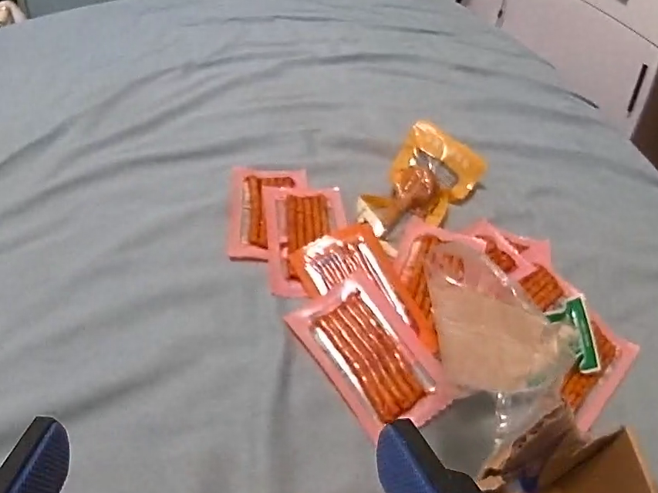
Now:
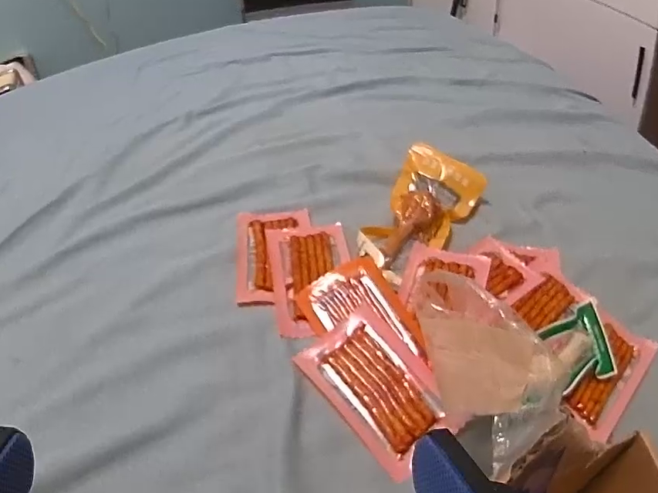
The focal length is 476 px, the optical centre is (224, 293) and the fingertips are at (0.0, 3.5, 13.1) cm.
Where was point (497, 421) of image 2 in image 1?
[501, 398]
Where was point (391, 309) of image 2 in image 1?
[386, 279]
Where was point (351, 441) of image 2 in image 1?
[338, 407]
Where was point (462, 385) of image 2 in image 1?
[467, 358]
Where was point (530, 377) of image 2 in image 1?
[536, 358]
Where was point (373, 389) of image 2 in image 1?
[364, 356]
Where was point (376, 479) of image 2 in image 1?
[360, 447]
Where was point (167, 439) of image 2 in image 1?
[148, 389]
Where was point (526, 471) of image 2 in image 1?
[525, 450]
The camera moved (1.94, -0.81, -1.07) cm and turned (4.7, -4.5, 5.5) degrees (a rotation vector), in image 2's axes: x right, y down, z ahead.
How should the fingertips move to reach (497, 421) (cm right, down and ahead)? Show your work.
Match in image 1: (501, 398)
Lens distortion: significant, but it mostly cancels in the depth
Without the rotation = (501, 398) rotated by (-4.7, 4.5, -5.5) degrees = (572, 415)
Shift in x = 572 - 497 = 75 px
Pixels from centre = 572 - 224 = 348 px
Depth = (focal length × move right - pixels from centre × move ahead) / shift = (476 × 1.94 - 348 × (-1.07)) / 75 = (923.44 - (-372.36)) / 75 = 1295.8 / 75 = 17.3 cm
Right of the camera ≈ 11.6 cm
Down from the camera ≈ 5.5 cm
From the fingertips = (right, down, depth) - fingertips = (11.6, 5.5, 17.3) - (0.0, 3.5, 13.1) = (11.6, 2.0, 4.2) cm
Between the fingers? no
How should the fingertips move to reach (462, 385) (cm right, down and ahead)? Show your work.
Match in image 1: (467, 358)
Lens distortion: significant, but it mostly cancels in the depth
Without the rotation = (467, 358) rotated by (-4.7, 4.5, -5.5) degrees = (527, 375)
Shift in x = 527 - 462 = 65 px
Pixels from centre = 527 - 224 = 303 px
Depth = (focal length × move right - pixels from centre × move ahead) / shift = (476 × 1.94 - 303 × (-1.07)) / 65 = (923.44 - (-324.21)) / 65 = 1247.65 / 65 = 19.2 cm
Right of the camera ≈ 10.7 cm
Down from the camera ≈ 4.1 cm
From the fingertips = (right, down, depth) - fingertips = (10.7, 4.1, 19.2) - (0.0, 3.5, 13.1) = (10.7, 0.6, 6.1) cm
Between the fingers? no
